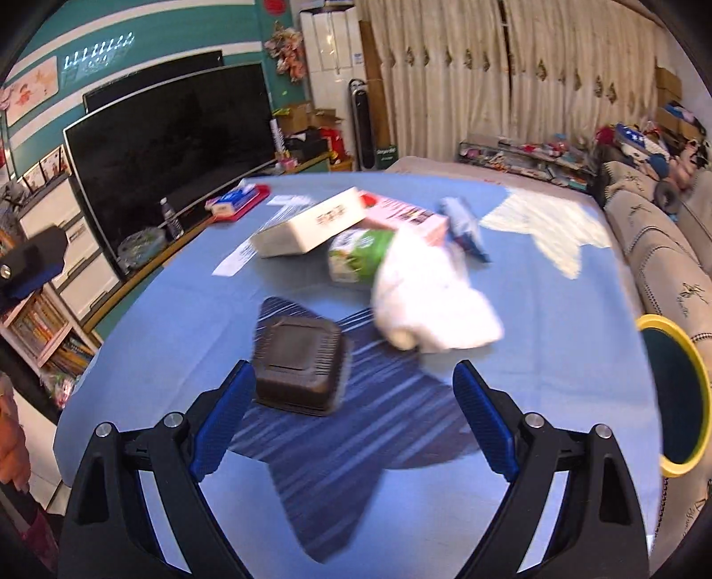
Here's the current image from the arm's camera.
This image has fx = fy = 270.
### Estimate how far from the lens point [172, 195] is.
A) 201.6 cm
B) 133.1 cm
B)

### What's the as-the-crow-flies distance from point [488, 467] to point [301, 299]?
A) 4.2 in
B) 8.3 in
B)

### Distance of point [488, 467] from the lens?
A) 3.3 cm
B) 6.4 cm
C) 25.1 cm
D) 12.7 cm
D)

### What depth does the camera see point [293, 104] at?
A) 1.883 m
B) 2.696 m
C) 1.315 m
A)

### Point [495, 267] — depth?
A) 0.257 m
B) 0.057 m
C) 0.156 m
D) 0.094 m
A)

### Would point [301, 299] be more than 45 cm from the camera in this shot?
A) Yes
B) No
B)

